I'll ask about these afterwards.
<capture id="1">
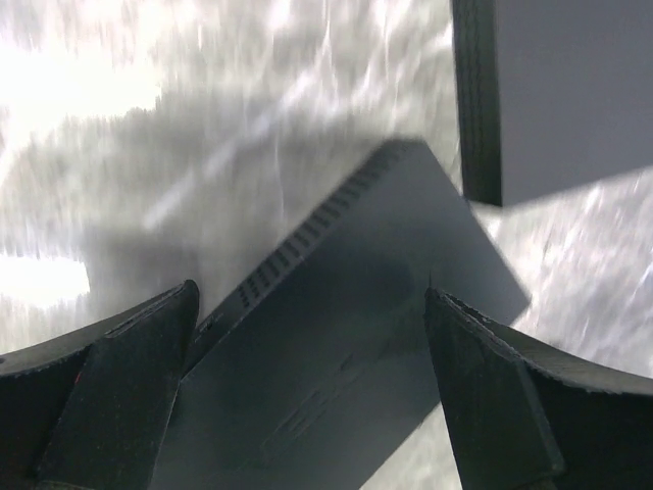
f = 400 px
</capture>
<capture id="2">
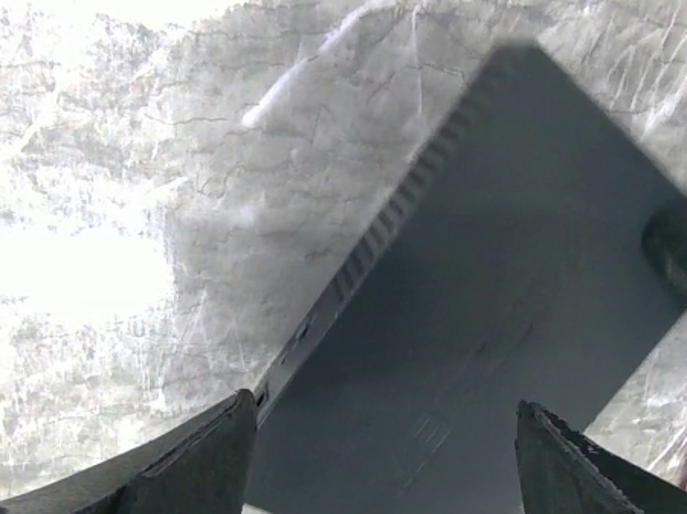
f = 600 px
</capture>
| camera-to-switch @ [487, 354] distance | 18.6 cm |
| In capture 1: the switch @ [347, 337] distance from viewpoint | 15.2 cm |
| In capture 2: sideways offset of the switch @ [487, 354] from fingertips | right 3.0 cm |
